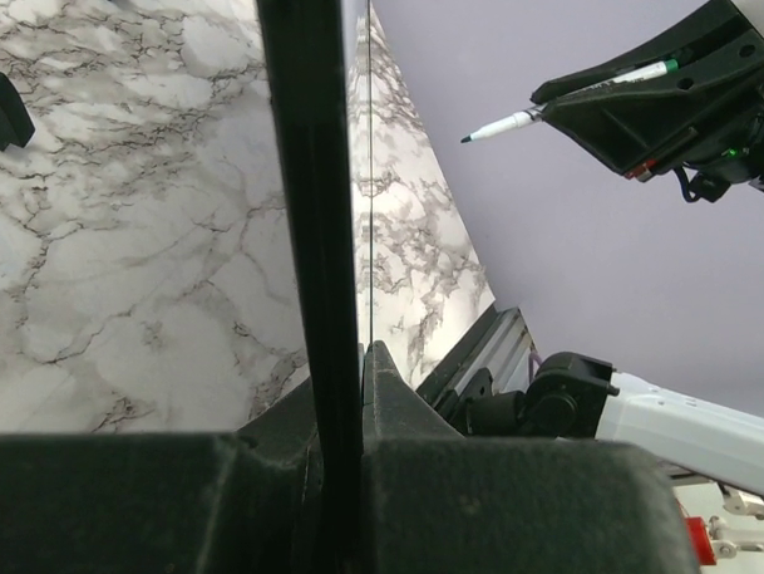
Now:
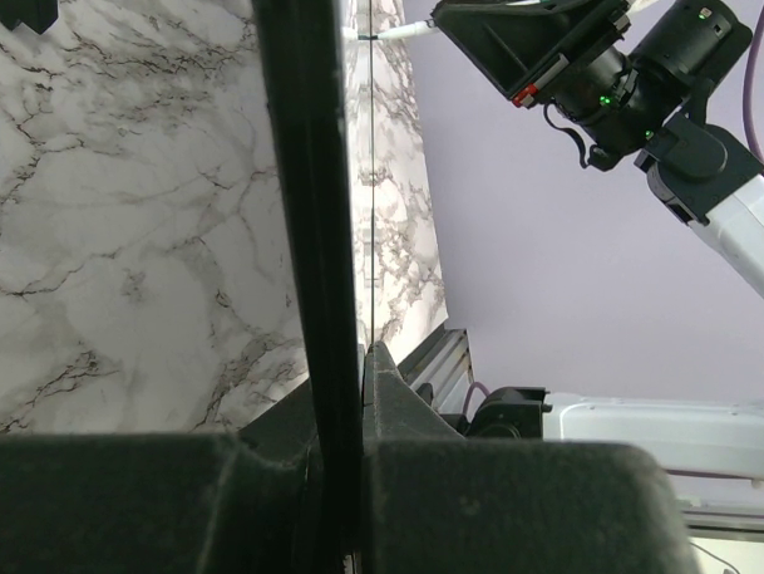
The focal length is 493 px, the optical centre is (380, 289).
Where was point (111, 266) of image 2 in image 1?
[129, 323]
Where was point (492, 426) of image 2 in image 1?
[547, 396]
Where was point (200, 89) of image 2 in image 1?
[180, 151]
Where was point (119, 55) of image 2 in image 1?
[100, 144]
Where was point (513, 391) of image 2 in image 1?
[562, 356]
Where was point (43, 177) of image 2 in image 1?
[53, 262]
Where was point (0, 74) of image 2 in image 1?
[2, 188]
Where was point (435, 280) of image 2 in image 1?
[472, 266]
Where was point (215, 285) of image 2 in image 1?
[231, 319]
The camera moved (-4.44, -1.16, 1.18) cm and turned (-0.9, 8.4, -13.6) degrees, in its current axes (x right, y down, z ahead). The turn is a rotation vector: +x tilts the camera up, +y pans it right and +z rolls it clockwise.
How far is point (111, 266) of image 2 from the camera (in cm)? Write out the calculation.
Match in image 1: (129, 323)
Lens distortion: small
With the camera's turn undone = (129, 323) rotated by (0.9, -8.4, 13.6) degrees = (30, 243)
Shift in x = 30 - 111 = -81 px
Pixels from centre = 30 - 380 = -350 px
Depth = (focal length * move right - pixels from centre * move ahead) / shift = (493 * (-4.44) - (-350) * 1.18) / (-81) = (-2188.92 - (-413)) / (-81) = -1775.92 / (-81) = 21.9 cm
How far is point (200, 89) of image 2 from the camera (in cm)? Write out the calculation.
Match in image 1: (180, 151)
Lens distortion: small
With the camera's turn undone = (180, 151) rotated by (0.9, -8.4, 13.6) degrees = (133, 77)
Shift in x = 133 - 200 = -67 px
Pixels from centre = 133 - 380 = -247 px
Depth = (focal length * move right - pixels from centre * move ahead) / shift = (493 * (-4.44) - (-247) * 1.18) / (-67) = (-2188.92 - (-291.46)) / (-67) = -1897.46 / (-67) = 28.3 cm
